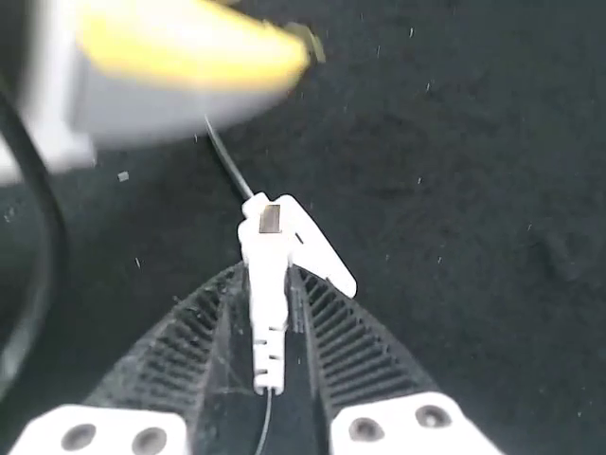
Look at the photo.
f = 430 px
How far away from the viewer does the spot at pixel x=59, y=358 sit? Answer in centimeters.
About 17.4 cm

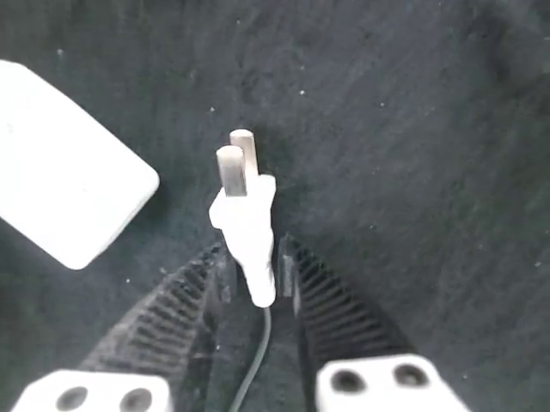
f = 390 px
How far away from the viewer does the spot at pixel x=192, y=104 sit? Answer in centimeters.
About 10.8 cm

